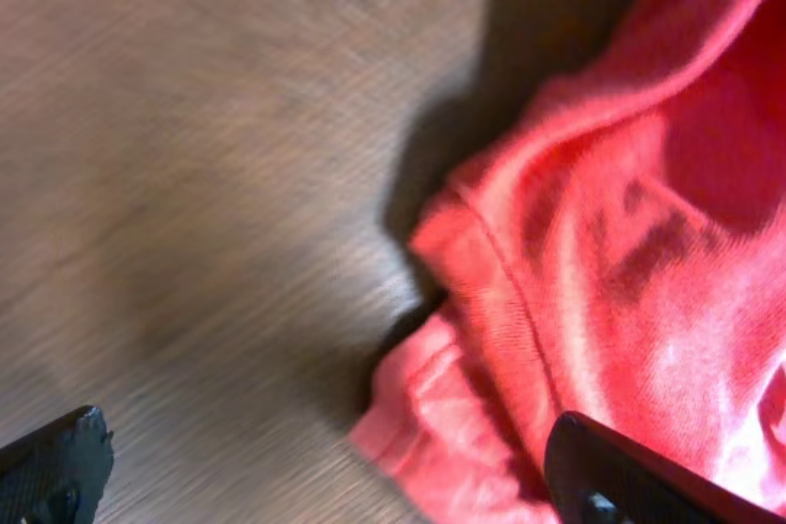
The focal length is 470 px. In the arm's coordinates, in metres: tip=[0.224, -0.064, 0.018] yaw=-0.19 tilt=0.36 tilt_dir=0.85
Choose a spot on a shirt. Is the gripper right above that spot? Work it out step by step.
Shirt: at (594, 277)
Going straight down, the gripper lands at: (305, 378)
Gap right in the picture ≈ 0.076 m
Gap up in the picture ≈ 0.027 m
Picture right, in the arm's axes = (cos(yaw), sin(yaw)) = (cos(-0.19), sin(-0.19)) = (0.982, -0.189)
Picture up, in the arm's axes = (-sin(yaw), cos(yaw)) = (0.189, 0.982)
Move = gap right * picture right + gap up * picture up = 0.076 * (0.982, -0.189) + 0.027 * (0.189, 0.982) = (0.080, 0.012) m
New position = tip + move = (0.224, -0.064) + (0.080, 0.012) = (0.304, -0.052) m
Length of the move = sqrt(0.080^2 + 0.012^2) = 0.081 m
Lined up (within 0.02 m)? 0.081 >= 0.02, so no
